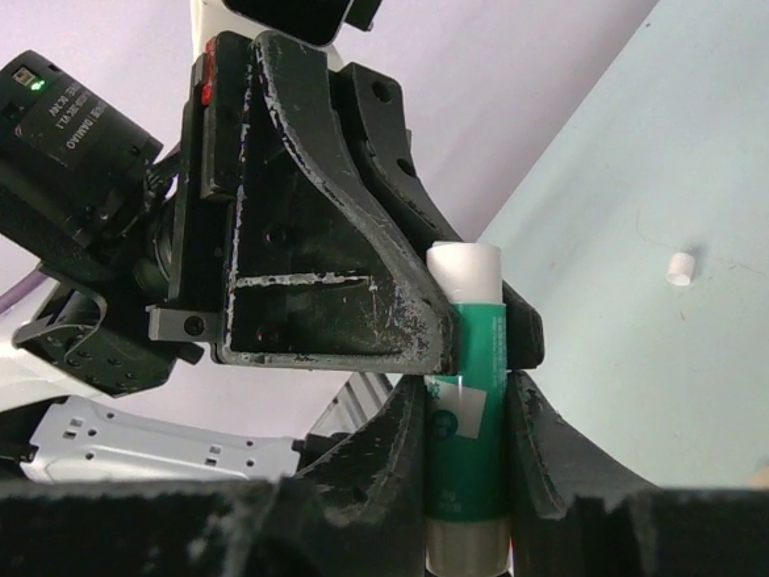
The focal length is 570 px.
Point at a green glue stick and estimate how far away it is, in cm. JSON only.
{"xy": [464, 430], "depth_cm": 11.7}
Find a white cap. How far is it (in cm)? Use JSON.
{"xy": [464, 263], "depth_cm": 12.5}
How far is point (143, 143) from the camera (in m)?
0.22
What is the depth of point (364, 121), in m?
0.18
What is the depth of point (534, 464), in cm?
8.9
